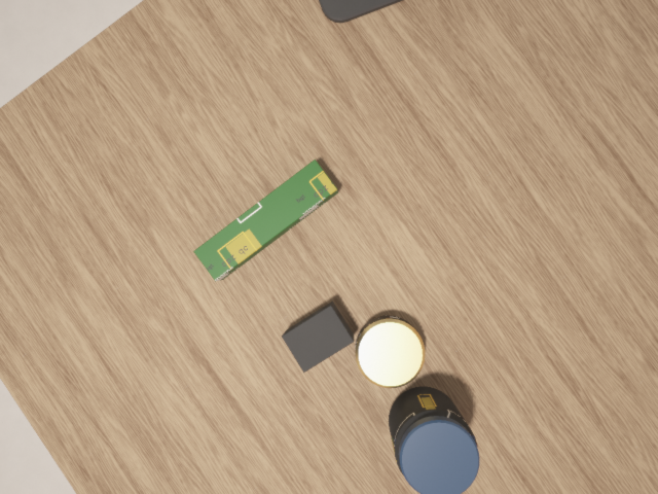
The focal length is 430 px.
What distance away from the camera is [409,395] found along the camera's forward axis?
0.526 metres

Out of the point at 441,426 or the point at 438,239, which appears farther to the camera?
the point at 438,239

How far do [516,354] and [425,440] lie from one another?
18.3 cm

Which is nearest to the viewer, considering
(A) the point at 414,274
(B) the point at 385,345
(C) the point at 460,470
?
(C) the point at 460,470

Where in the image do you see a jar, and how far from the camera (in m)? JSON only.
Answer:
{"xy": [433, 443], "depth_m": 0.445}

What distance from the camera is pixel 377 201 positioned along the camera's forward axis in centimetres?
55.6

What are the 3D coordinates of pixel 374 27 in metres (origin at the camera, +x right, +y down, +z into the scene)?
(0.060, -0.286, 0.558)

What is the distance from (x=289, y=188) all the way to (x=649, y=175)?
0.452 meters

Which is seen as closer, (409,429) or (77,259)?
(409,429)

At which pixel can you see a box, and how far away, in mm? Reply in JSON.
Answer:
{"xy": [266, 221], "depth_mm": 529}

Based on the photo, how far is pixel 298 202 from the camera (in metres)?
0.527

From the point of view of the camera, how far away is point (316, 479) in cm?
55.8

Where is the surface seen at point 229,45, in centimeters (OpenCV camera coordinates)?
(-13.2, -26.7, 56.8)

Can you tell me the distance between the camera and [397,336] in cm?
51.9

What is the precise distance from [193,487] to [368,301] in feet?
1.110

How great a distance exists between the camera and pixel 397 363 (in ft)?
1.702

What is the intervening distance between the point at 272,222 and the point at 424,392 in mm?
278

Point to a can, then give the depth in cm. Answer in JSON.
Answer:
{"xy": [389, 352], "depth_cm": 51.9}

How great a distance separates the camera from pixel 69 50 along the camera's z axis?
4.687 feet

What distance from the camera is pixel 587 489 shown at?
0.540 m
